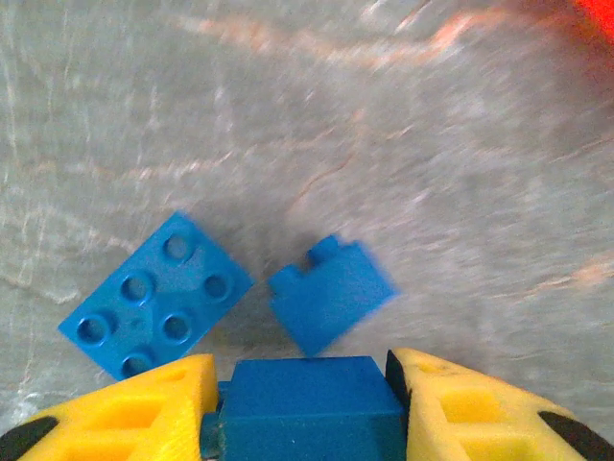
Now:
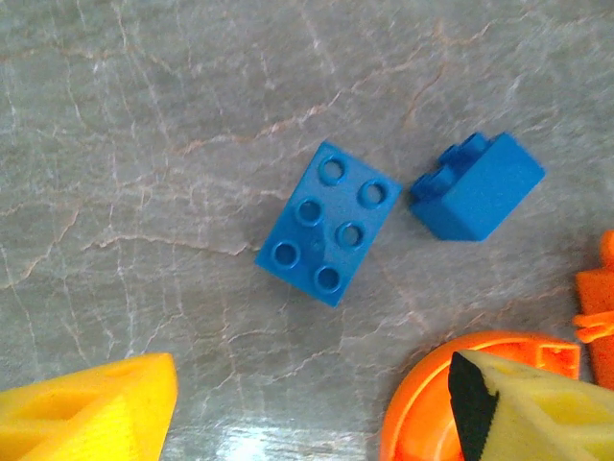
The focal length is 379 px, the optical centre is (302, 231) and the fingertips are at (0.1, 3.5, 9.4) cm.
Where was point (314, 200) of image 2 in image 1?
[144, 277]
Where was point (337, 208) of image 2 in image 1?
[169, 292]
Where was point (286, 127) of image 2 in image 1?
[159, 175]
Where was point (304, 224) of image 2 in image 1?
[125, 301]
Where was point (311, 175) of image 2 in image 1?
[150, 247]
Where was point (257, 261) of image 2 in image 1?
[60, 328]
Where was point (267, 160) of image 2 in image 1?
[126, 206]
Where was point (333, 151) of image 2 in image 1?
[186, 225]
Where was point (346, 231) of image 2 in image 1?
[172, 321]
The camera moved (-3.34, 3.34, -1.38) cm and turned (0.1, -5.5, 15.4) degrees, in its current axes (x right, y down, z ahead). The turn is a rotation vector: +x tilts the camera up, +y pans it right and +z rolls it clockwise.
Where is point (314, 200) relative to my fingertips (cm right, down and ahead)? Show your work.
In image 1: (144, 277)
Lens distortion: small
Corrected for the turn = (144, 277) rotated by (-0.1, 5.5, -15.4) degrees = (202, 310)
Shift in x = 202 − 314 = -112 px
Pixels from centre = 202 − 302 = -100 px
Depth = (focal length × move right − pixels from centre × move ahead) / shift = (379 × (-3.34) − (-100) × (-1.38)) / (-112) = (-1265.86 − 138) / (-112) = -1403.86 / (-112) = 12.5 cm
Right of the camera = (x − centre x) × depth / focal length = (314 − 302) × 12.5 / 379 = 0.4 cm
Down from the camera = (y − centre y) × depth / focal length = (200 − 231) × 12.5 / 379 = -1.0 cm
Offset = (right, down, depth) − fingertips = (0.4, -1.0, 12.5) − (0.1, 3.5, 9.4) = (0.3, -4.5, 3.1) cm
Is that point where the fingertips would close? no
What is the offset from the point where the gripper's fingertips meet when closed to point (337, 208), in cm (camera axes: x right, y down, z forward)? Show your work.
In image 1: (169, 292)
Lens distortion: small
Corrected for the turn = (169, 292) rotated by (-0.1, 5.5, -15.4) degrees = (228, 319)
Shift in y = 319 − 208 = 111 px
Pixels from centre = 319 − 231 = 88 px
Depth = (focal length × move down − pixels from centre × move ahead) / shift = (379 × 3.34 − 88 × (-1.38)) / 111 = (1265.86 − (-121.44)) / 111 = 1387.3 / 111 = 12.5 cm
Right of the camera = (x − centre x) × depth / focal length = (337 − 302) × 12.5 / 379 = 1.2 cm
Down from the camera = (y − centre y) × depth / focal length = (208 − 231) × 12.5 / 379 = -0.8 cm
Offset = (right, down, depth) − fingertips = (1.2, -0.8, 12.5) − (0.1, 3.5, 9.4) = (1.1, -4.3, 3.1) cm
Is that point where the fingertips would close? no
